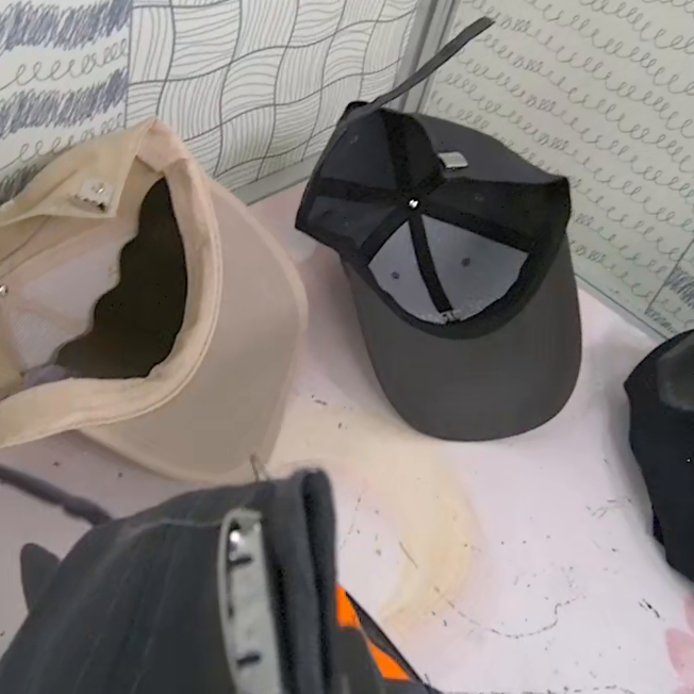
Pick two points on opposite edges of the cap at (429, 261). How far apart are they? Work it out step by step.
Real span ≈ 18.6 cm
Endpoints: (354, 298), (568, 194)
Span in pixels = √((568 - 354)² + (298 - 194)²) = 238 px
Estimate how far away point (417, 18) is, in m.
0.790
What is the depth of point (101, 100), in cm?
51.6
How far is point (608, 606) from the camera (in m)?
0.453
